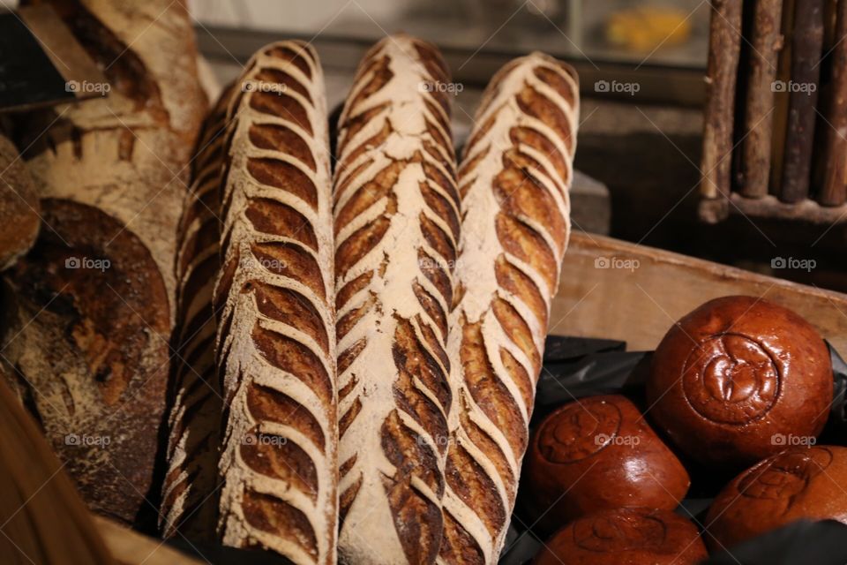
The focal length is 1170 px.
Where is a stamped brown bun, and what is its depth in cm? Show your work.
Pixel: (740, 381)
Opposite edges: (648, 401), (828, 362)
Size in pixels = sqrt((828 - 648)**2 + (401 - 362)**2) = 184 px
Real size ~ 11.5 cm
Depth = focal length * real size / size in pixels = 1170 * 11.5 / 184 = 73.1 cm
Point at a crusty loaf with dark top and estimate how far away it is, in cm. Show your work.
Pixel: (198, 345)
Opposite edges: (187, 536), (226, 91)
Size in pixels = sqrt((226 - 187)**2 + (536 - 91)**2) = 447 px
Real size ~ 30.0 cm
Depth = focal length * real size / size in pixels = 1170 * 30.0 / 447 = 78.5 cm
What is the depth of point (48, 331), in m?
0.813
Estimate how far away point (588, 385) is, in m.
0.838
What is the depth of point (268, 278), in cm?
73.3
